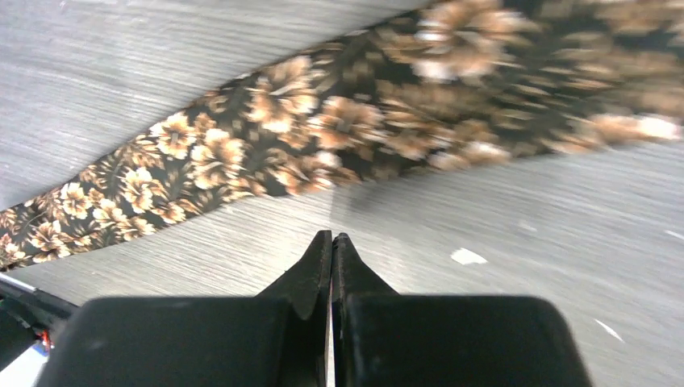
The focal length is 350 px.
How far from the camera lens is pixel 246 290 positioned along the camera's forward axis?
8.38 inches

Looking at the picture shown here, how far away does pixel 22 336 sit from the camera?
1.089 feet

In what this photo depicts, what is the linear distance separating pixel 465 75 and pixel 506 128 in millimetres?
22

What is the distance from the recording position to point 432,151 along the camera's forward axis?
120mm

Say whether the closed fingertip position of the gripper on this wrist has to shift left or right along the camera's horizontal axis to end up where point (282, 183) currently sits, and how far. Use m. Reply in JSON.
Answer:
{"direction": "left", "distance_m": 0.019}

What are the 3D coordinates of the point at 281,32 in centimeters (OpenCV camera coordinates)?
(-2.0, -5.8, 12.2)

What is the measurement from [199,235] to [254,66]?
0.108 metres

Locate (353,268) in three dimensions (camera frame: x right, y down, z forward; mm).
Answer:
(5, 20, 100)

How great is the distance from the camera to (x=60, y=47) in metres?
0.159

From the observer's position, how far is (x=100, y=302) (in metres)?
0.034

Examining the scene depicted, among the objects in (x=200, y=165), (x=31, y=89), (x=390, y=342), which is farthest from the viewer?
(x=31, y=89)

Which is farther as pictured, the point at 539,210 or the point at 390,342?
the point at 539,210

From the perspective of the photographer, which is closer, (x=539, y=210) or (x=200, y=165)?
(x=539, y=210)

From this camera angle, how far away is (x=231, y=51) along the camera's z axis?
0.132 metres

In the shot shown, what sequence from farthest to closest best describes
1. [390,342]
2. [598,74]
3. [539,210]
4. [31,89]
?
[31,89], [539,210], [598,74], [390,342]

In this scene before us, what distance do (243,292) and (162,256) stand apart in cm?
5.9

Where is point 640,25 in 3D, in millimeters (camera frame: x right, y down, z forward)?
(74, -42, 85)

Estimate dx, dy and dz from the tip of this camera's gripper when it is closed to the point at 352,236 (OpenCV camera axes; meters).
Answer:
(0.010, 0.000, 0.012)

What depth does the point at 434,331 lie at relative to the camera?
3.2 centimetres

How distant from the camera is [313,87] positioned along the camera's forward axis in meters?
0.117

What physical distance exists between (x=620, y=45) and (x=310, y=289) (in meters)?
0.099

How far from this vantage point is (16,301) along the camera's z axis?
13.14 inches

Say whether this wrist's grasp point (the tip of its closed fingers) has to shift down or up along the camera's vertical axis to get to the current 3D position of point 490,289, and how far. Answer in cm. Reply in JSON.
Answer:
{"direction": "down", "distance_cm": 2.2}

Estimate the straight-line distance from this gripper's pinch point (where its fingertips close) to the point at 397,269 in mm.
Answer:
37

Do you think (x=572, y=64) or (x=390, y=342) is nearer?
(x=390, y=342)

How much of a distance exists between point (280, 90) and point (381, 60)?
3.7 cm

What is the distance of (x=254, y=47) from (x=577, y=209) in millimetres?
129
